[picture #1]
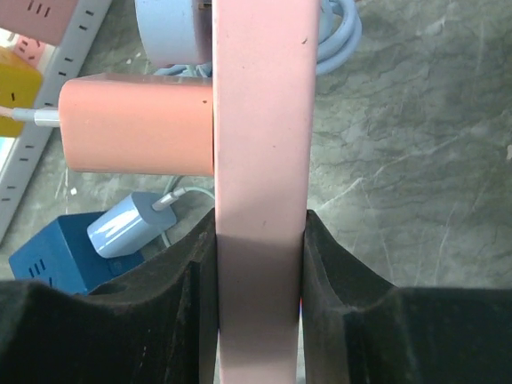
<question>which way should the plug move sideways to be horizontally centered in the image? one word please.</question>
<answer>Right.</answer>
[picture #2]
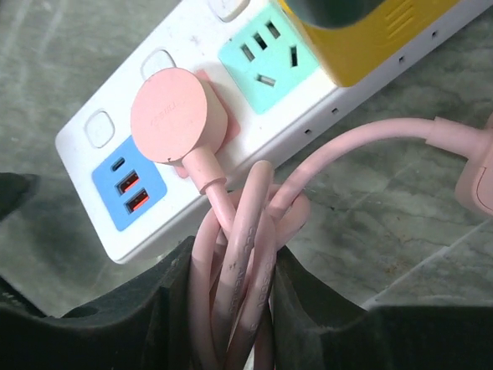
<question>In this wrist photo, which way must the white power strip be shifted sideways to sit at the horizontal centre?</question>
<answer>Right.</answer>
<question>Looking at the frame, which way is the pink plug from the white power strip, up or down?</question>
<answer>Up.</answer>
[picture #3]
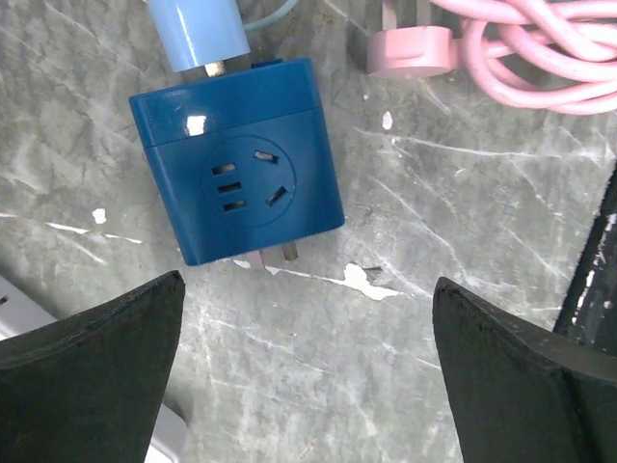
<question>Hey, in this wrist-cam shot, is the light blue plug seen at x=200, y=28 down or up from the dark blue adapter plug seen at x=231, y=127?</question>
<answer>Up.</answer>
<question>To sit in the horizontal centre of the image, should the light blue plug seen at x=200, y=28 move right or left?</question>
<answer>Right.</answer>
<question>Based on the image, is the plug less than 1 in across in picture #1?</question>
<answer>Nope.</answer>
